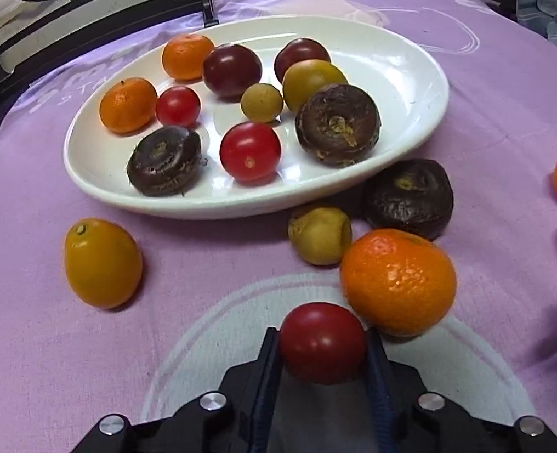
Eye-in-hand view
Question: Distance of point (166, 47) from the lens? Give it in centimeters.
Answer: 24.6 centimeters.

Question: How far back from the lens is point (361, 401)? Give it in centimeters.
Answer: 10.8 centimeters.

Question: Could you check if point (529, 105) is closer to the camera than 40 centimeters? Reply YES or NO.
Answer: YES.

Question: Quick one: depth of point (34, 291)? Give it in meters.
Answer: 0.158 meters.

